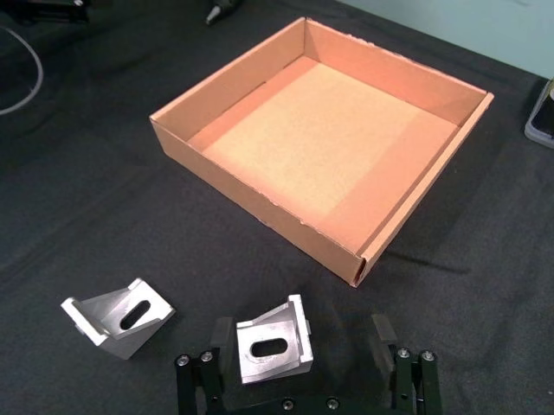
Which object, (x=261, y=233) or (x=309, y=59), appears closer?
(x=261, y=233)

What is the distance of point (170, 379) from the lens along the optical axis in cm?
19.9

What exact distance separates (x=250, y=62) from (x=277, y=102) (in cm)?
4.4

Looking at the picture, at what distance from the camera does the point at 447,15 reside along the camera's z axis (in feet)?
2.022

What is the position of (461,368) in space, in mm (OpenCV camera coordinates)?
(110, 95, 201)

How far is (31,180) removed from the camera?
284mm

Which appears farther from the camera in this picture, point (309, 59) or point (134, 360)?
point (309, 59)

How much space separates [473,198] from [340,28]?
0.871 feet

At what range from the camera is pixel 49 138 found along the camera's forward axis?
311 millimetres

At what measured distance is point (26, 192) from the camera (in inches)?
10.91

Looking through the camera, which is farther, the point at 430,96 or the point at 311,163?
the point at 430,96

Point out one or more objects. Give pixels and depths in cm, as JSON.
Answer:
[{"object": "angle iron", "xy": [270, 350], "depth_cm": 20.1}]

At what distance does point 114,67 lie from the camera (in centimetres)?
37.2

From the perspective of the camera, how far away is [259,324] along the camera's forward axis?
20.3 centimetres

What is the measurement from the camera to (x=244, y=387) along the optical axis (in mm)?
197

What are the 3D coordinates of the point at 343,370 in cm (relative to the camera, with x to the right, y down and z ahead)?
(4.0, 9.6, 20.1)

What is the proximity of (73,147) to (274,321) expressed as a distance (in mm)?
242

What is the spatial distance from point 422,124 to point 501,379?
21.4 cm
